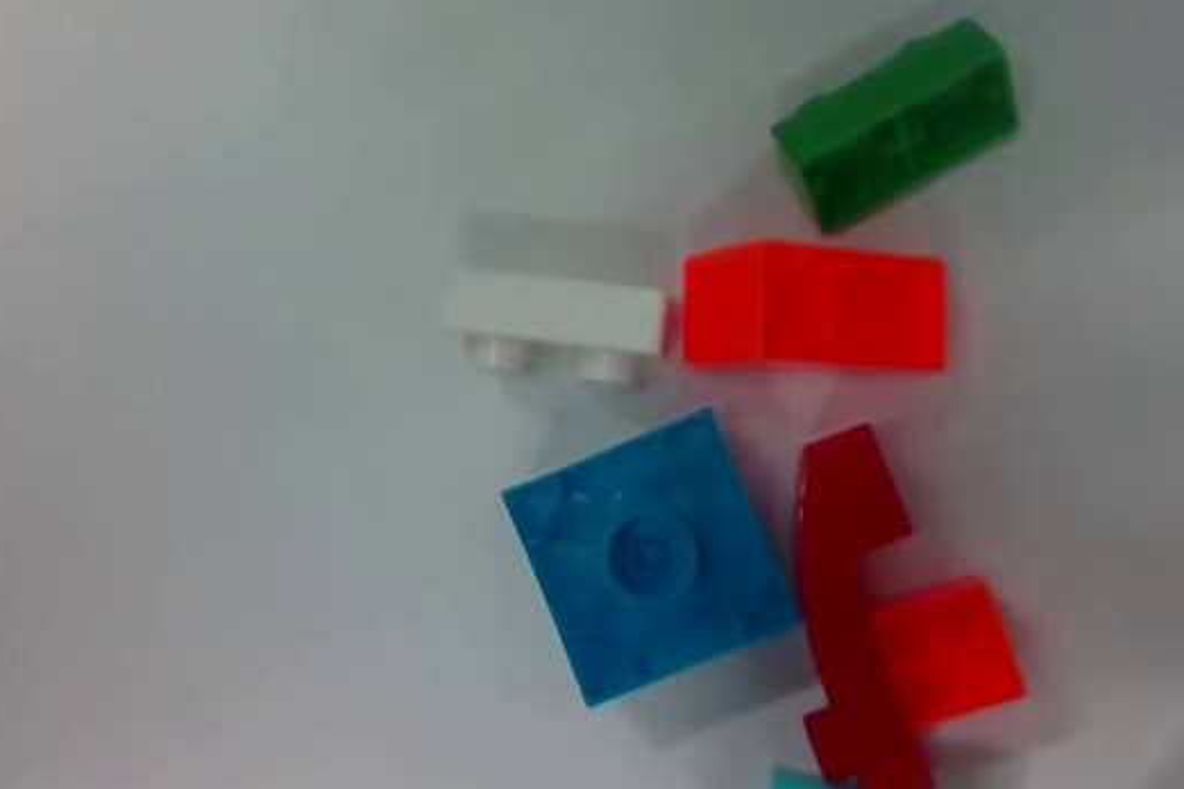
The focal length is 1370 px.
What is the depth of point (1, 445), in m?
0.212
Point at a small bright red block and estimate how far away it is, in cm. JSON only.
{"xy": [942, 638], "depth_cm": 18.5}
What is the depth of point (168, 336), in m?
0.211
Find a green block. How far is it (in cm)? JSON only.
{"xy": [863, 143], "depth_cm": 19.1}
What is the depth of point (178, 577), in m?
0.207
